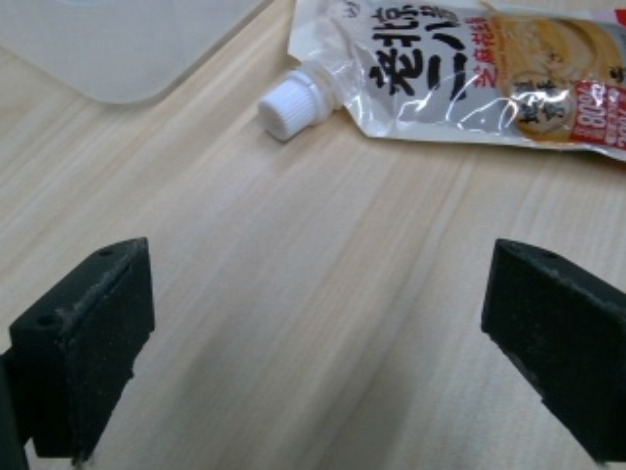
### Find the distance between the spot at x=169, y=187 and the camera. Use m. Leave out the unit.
0.145

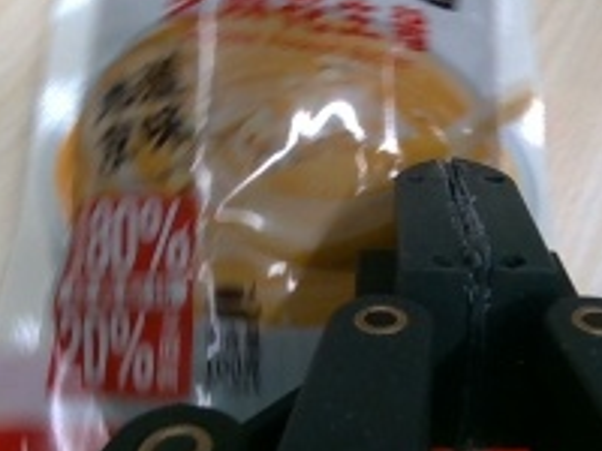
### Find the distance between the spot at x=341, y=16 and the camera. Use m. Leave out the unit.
0.108

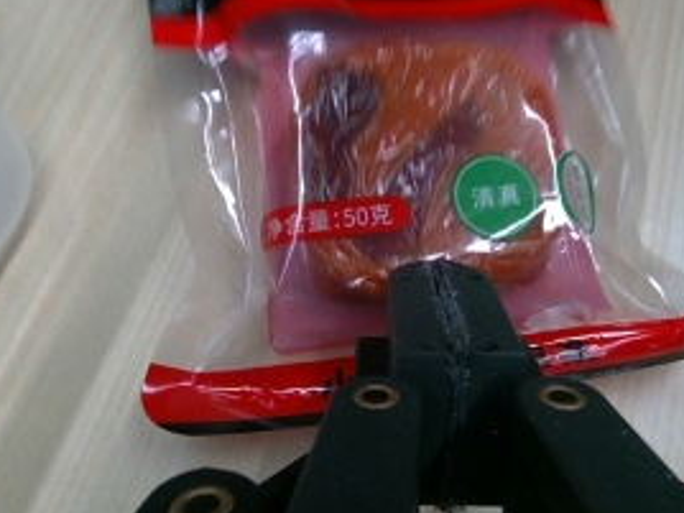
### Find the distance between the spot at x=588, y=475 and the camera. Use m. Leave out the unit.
0.053

